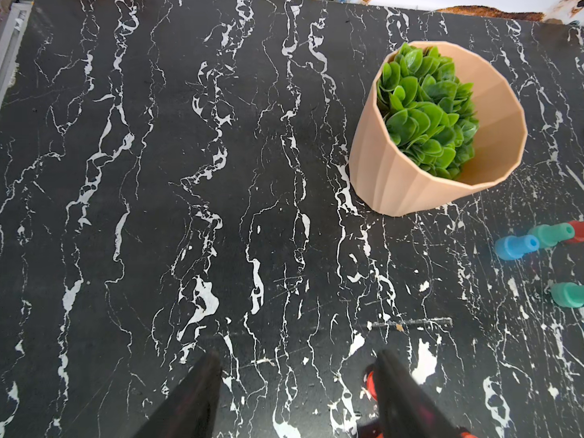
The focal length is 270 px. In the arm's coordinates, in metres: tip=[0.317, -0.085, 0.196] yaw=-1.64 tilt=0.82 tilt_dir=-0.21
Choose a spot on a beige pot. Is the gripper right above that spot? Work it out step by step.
Beige pot: at (392, 185)
Going straight down, the gripper lands at: (274, 334)
Error right in the picture ≈ 0.095 m
Error up in the picture ≈ 0.117 m
Picture right, in the arm's axes = (cos(yaw), sin(yaw)) = (cos(-1.64), sin(-1.64)) = (-0.069, -0.998)
Picture up, in the arm's axes = (-sin(yaw), cos(yaw)) = (0.998, -0.069)
Move = error right * picture right + error up * picture up = 0.095 * (-0.069, -0.998) + 0.117 * (0.998, -0.069) = (0.110, -0.103) m
New position = tip + move = (0.317, -0.085) + (0.110, -0.103) = (0.427, -0.188) m
Length of the move = sqrt(0.110^2 + (-0.103)^2) = 0.151 m
Lined up (within 0.02 m)? 0.151 >= 0.02, so no
